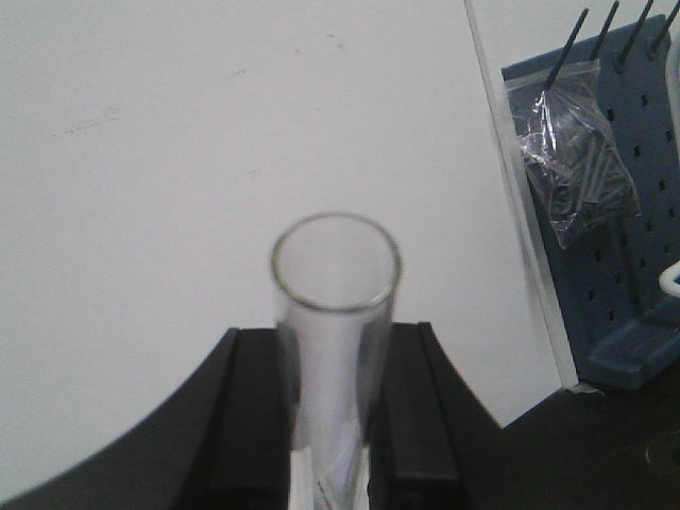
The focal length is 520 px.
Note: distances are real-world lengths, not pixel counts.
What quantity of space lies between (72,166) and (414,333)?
0.57 m

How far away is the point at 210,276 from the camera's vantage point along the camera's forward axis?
661 mm

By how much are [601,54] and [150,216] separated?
774 mm

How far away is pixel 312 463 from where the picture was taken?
0.364ft

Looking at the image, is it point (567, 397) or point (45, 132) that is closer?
point (45, 132)

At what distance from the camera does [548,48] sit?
0.88m

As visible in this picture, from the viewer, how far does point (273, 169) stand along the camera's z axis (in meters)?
0.69

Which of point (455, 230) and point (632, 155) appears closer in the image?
point (455, 230)

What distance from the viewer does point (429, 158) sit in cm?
79.5

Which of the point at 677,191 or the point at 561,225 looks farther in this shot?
the point at 677,191

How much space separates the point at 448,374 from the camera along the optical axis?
98 mm

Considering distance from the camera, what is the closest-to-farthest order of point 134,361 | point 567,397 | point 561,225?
point 134,361 < point 561,225 < point 567,397

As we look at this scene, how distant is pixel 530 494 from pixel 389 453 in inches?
0.82

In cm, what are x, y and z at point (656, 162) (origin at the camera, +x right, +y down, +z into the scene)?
(60.7, -13.4, 97.2)

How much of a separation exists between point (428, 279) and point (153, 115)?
18.05 inches

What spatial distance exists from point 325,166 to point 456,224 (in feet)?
0.80

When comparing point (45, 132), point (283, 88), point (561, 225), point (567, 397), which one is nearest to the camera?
point (45, 132)

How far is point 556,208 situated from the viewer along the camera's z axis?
0.80 meters

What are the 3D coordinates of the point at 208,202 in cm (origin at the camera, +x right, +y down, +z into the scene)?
(-14.6, -4.0, 65.3)

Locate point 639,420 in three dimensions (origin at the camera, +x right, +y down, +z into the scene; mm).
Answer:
(473, 281, 800)

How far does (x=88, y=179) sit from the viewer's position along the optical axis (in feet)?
1.95

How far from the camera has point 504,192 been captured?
2.830 feet

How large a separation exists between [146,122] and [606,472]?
0.76 metres
